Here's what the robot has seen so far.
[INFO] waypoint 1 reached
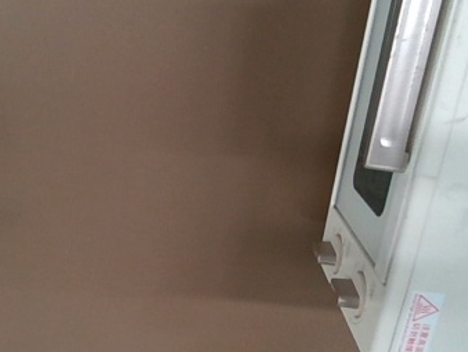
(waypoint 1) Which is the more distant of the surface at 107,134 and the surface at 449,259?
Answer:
the surface at 107,134
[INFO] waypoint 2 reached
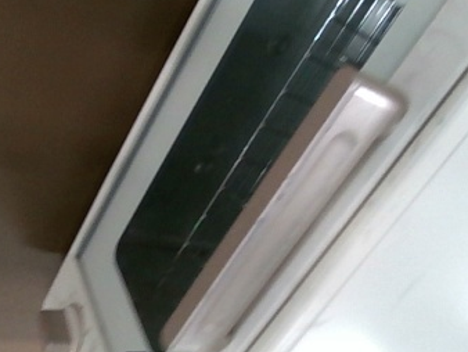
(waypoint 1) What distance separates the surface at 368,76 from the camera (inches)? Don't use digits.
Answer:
nineteen inches
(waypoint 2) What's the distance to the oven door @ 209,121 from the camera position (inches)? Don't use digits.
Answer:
eleven inches
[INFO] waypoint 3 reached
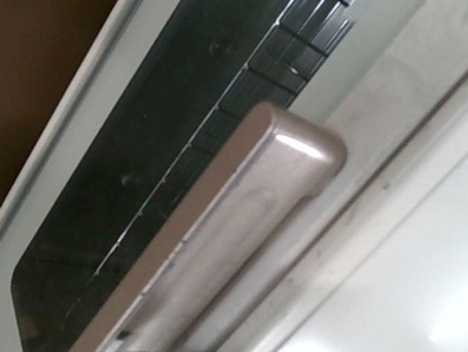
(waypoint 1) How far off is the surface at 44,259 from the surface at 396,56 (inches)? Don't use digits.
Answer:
sixteen inches
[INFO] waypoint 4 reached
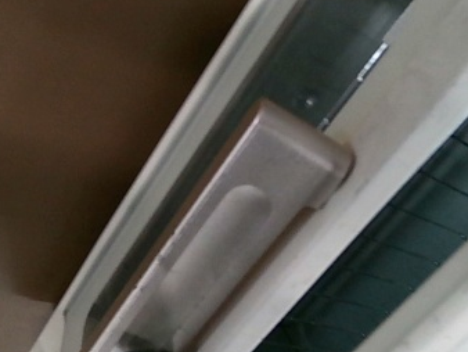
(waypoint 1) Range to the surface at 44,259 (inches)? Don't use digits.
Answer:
twenty-two inches
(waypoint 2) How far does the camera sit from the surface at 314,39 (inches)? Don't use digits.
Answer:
nine inches
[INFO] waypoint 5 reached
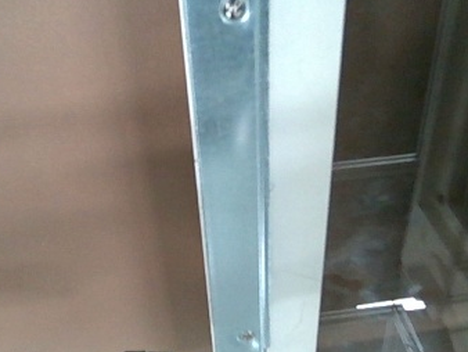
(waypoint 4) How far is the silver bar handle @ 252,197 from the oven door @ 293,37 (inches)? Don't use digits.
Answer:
four inches
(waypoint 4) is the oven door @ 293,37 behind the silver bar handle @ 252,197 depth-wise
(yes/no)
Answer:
yes
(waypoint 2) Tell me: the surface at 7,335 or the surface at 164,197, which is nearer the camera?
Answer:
the surface at 164,197
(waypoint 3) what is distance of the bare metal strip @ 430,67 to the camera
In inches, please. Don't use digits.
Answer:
five inches
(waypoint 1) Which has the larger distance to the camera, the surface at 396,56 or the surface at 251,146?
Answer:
the surface at 251,146
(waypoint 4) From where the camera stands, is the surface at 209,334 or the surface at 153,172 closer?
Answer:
the surface at 209,334
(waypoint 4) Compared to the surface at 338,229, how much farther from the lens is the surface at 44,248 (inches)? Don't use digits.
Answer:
seven inches
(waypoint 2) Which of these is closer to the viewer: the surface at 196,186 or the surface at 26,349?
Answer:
the surface at 196,186
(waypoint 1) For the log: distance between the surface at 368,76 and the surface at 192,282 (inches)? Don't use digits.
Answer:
eleven inches
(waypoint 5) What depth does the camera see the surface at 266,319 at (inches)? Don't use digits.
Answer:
eight inches
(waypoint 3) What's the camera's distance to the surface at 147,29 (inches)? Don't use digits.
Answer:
nine inches
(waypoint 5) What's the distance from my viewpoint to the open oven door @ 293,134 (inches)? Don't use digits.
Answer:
six inches
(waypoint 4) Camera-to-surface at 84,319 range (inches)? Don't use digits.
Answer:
twelve inches
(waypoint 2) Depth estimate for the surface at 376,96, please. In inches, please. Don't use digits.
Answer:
seven inches
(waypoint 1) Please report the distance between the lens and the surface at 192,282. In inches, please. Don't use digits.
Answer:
twenty-three inches
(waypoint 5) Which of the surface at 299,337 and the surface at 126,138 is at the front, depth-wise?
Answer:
the surface at 126,138
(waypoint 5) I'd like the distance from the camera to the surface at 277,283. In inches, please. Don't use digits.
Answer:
seven inches
